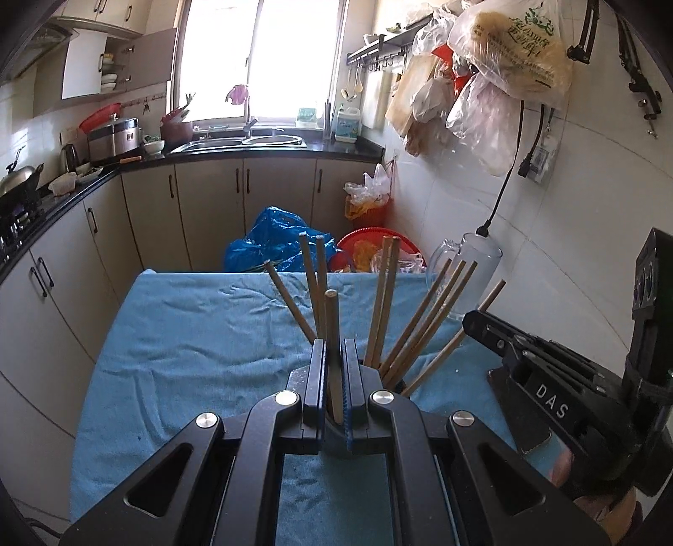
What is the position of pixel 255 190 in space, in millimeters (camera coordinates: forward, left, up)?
(1227, 401, 459)

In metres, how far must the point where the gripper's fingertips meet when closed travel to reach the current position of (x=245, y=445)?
0.082

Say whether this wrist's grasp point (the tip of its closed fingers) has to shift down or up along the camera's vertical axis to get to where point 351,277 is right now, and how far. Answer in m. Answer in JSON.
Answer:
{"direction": "up", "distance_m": 0.040}

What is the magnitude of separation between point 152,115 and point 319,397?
2.027 metres

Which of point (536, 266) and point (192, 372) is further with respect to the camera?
point (536, 266)

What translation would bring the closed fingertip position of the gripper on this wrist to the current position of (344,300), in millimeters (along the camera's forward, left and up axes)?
(326, -18, -1)

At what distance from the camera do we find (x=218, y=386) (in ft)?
0.949

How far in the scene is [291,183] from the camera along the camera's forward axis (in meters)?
1.244

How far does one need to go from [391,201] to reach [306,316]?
93.5cm

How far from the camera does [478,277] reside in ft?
1.301

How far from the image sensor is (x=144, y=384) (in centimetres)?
25.8

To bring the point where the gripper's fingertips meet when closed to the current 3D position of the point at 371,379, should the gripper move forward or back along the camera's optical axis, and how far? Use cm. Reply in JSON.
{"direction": "back", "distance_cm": 3.8}

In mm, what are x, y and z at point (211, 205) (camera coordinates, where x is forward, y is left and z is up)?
(1216, 646, 395)

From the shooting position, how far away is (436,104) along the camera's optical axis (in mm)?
635

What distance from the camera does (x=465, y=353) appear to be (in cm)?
38.8

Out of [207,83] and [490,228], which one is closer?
[490,228]

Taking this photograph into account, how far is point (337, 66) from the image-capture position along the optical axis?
127.5 cm

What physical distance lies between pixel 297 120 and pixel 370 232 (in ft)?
3.843

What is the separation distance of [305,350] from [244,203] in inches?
43.78

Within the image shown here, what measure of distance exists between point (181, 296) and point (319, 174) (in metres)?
1.035

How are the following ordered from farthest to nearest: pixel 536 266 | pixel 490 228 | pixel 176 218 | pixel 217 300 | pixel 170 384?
pixel 176 218, pixel 490 228, pixel 536 266, pixel 217 300, pixel 170 384

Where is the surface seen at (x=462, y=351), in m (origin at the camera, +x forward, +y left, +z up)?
(0.390, -0.218, -0.121)

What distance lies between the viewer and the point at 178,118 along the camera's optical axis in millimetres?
1124

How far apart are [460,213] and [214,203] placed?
1.153 meters

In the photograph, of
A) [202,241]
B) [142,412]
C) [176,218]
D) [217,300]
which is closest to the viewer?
[142,412]

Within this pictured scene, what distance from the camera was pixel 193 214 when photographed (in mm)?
1224
